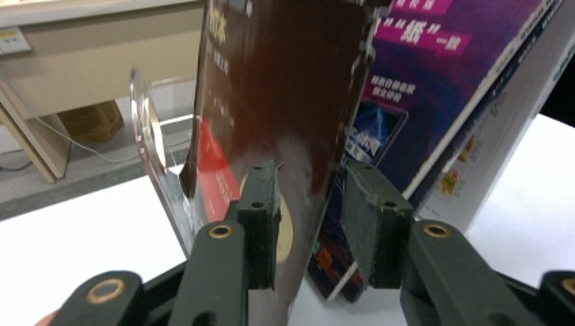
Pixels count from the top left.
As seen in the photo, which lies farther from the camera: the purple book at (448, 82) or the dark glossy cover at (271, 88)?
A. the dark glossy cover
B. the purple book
B
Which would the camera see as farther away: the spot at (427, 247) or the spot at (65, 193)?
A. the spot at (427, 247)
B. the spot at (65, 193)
B
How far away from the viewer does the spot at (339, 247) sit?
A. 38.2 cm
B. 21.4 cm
B
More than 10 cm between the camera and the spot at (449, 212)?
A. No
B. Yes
B
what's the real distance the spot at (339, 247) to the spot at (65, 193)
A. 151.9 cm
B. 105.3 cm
A
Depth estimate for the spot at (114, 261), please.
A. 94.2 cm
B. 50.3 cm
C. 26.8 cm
C
